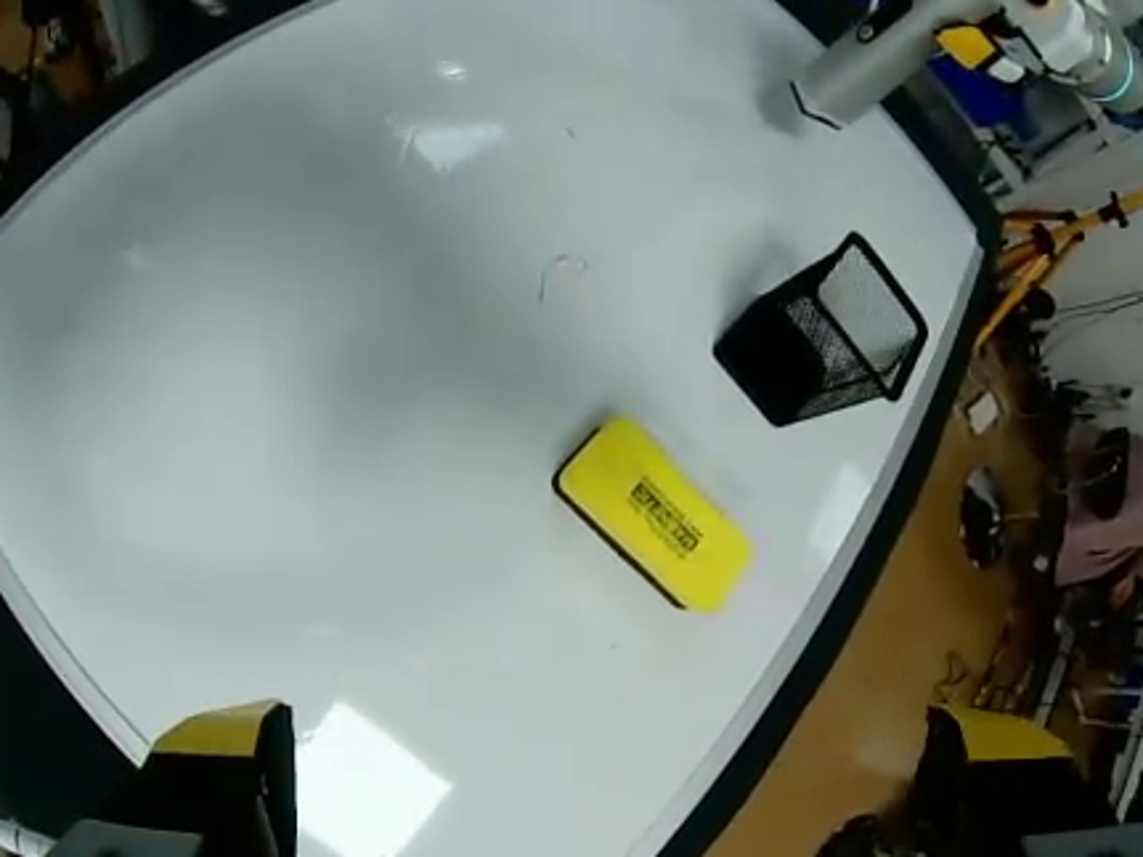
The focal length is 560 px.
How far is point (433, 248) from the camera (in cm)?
28.4
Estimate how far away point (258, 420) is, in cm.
23.6
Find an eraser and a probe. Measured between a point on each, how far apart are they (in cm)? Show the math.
Eraser: pixel (656, 516), depth ≈ 28.3 cm
Probe: pixel (876, 70), depth ≈ 28.2 cm
Difference in the image plane ≈ 34.4 cm
Depth difference = 28.3 - 28.2 = 0.1 cm
Distance = sqrt(difference in the image plane^2 + depth difference^2) = sqrt(34.4^2 + 0.1^2) = 34.4 cm
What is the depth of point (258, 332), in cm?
24.0
